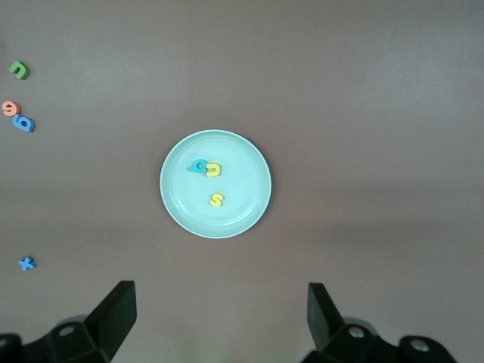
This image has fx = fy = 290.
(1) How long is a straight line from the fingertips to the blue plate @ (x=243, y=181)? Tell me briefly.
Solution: 14.9 inches.
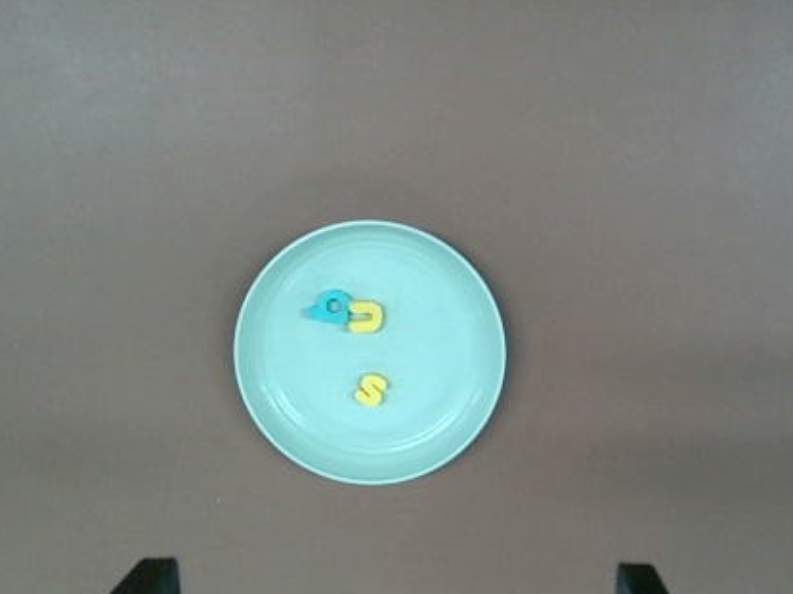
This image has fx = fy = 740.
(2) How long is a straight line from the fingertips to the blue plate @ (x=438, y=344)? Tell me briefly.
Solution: 15.7 inches.
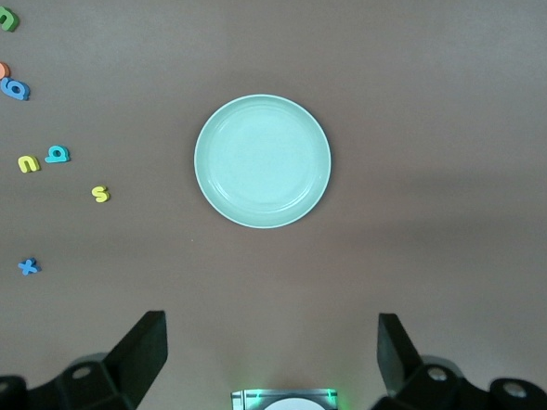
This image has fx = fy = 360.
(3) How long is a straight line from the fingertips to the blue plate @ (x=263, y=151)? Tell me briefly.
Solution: 15.5 inches.
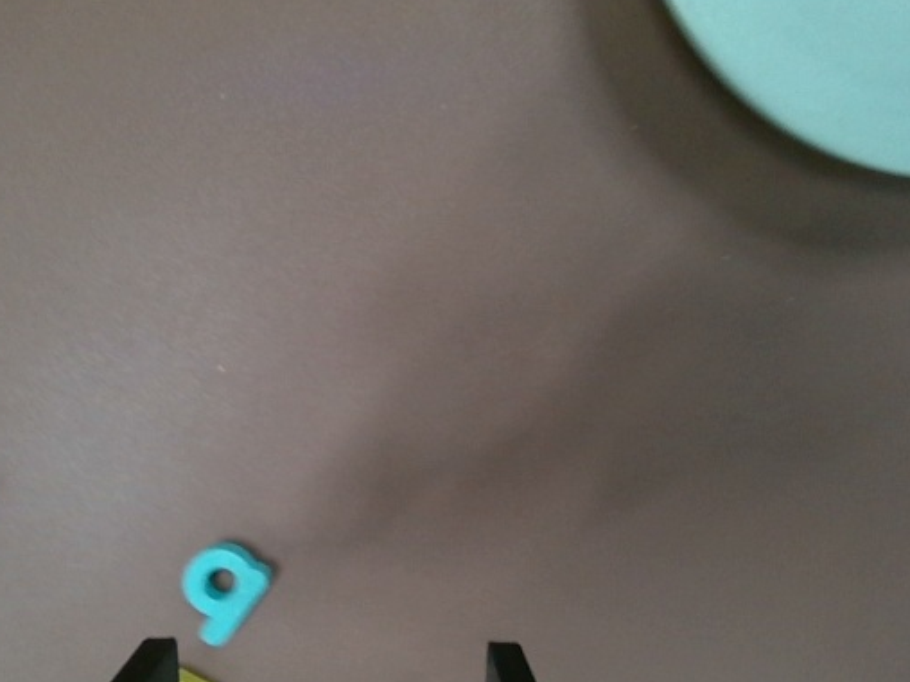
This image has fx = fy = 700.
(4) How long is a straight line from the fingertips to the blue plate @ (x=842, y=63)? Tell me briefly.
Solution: 8.6 inches.
